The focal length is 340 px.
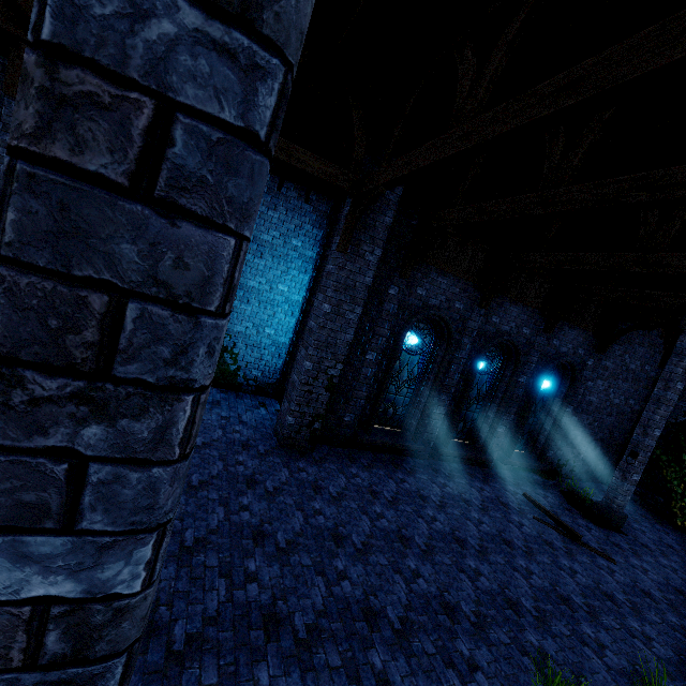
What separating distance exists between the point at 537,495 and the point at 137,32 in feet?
46.7

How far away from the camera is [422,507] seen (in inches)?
334

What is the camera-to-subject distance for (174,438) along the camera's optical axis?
884 mm

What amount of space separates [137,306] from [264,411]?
35.5 ft

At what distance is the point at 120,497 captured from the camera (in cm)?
86

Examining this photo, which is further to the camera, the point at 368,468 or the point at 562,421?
the point at 562,421

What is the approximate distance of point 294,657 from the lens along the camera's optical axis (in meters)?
4.17

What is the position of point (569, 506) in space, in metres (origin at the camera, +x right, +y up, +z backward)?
(7.68, -5.54, -11.62)

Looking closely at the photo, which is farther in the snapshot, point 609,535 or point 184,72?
point 609,535

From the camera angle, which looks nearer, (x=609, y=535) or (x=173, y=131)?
(x=173, y=131)

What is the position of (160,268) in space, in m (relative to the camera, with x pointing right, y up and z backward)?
(-0.41, 0.17, -0.77)

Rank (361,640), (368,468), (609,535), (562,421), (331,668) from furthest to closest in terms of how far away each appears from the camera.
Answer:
(562,421) → (609,535) → (368,468) → (361,640) → (331,668)

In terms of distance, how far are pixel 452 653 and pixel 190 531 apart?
4310mm

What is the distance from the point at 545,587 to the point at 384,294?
7.48 metres

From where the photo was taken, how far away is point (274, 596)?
4871 millimetres

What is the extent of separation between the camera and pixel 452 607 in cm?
573

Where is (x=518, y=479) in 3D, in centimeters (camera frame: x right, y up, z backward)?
(639, -498, -1251)

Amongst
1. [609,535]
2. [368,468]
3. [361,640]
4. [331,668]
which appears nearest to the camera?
[331,668]

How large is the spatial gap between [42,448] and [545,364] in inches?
550

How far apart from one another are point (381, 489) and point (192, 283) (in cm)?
887

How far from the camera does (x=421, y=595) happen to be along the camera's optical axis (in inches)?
227

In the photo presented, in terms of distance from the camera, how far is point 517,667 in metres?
5.04

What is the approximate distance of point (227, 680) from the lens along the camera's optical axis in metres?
3.73
